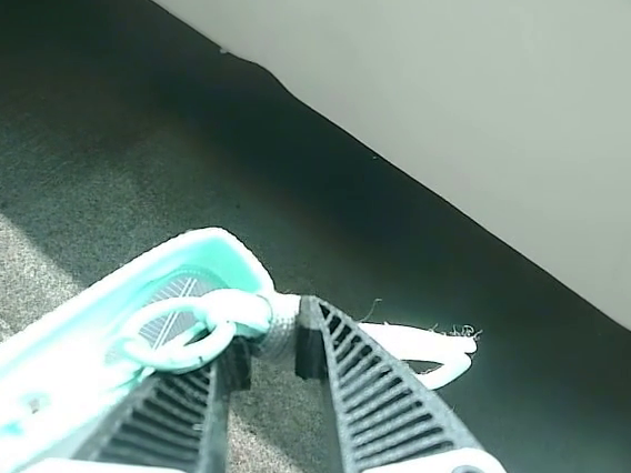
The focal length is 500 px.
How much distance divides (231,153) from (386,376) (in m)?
0.24

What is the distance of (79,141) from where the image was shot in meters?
0.31

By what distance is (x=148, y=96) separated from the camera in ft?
1.08

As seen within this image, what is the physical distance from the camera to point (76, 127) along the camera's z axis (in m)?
0.31

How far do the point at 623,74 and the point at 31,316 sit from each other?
1.089ft

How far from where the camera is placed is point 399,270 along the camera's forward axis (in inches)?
11.93

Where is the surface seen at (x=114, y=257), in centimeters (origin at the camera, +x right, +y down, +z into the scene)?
(-11.0, 1.1, 27.7)

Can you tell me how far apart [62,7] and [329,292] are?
268 mm

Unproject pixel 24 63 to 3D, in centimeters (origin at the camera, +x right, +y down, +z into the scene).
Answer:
(-18.4, -10.9, 32.3)

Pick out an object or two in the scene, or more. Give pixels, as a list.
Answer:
- pouch [89,315]

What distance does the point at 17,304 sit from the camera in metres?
0.26

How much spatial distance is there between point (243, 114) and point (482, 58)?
0.503ft

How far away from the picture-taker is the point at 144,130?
317mm

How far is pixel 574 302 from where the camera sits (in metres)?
0.31

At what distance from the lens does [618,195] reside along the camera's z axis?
0.30m

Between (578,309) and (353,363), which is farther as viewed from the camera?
(578,309)
